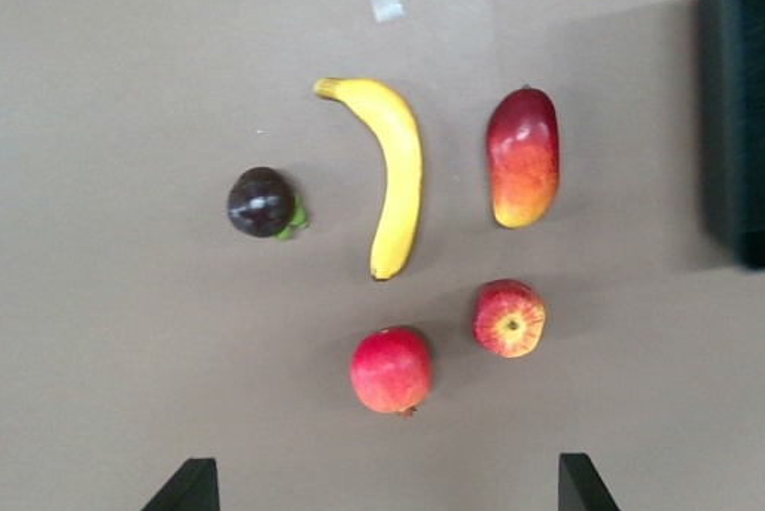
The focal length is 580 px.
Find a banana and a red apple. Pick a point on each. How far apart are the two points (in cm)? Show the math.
Banana: pixel (372, 102), depth ≈ 49.3 cm
Red apple: pixel (508, 312), depth ≈ 50.6 cm
Difference in the image plane ≈ 21.6 cm
Depth difference = 50.6 − 49.3 = 1.3 cm
Distance = √(difference in the image plane² + depth difference²) = √(21.6² + 1.3²) = 21.6 cm
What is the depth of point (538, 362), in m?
0.590
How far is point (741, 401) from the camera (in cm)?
60.1
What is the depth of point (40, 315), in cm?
57.5
